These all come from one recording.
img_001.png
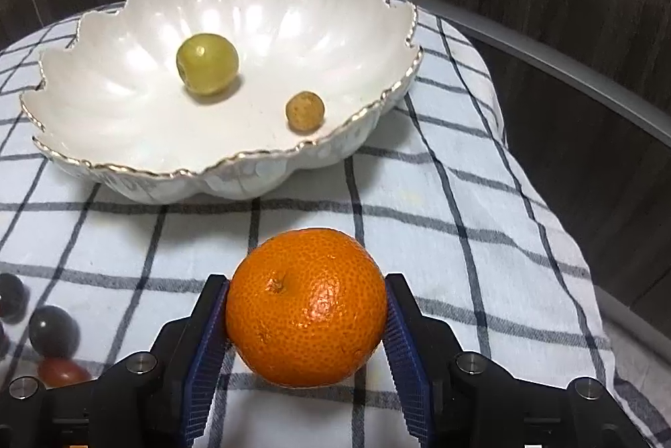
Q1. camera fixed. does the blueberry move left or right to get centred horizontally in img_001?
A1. Right

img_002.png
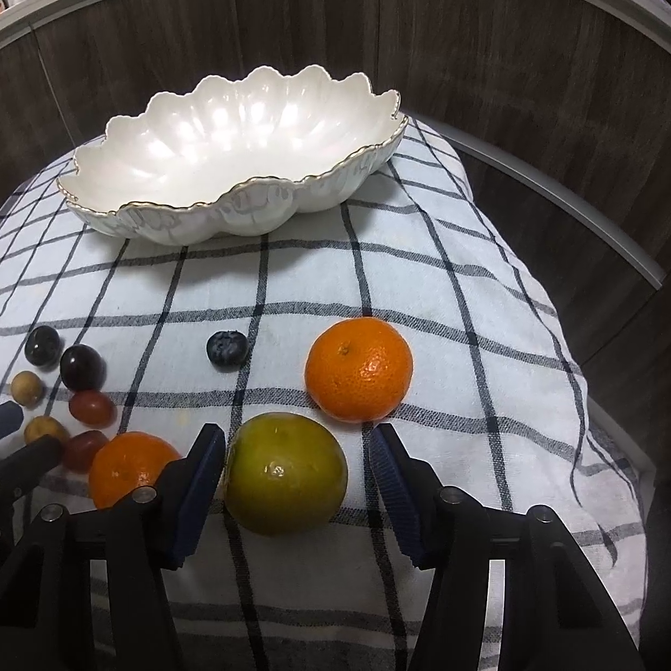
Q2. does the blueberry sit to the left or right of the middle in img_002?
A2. Left

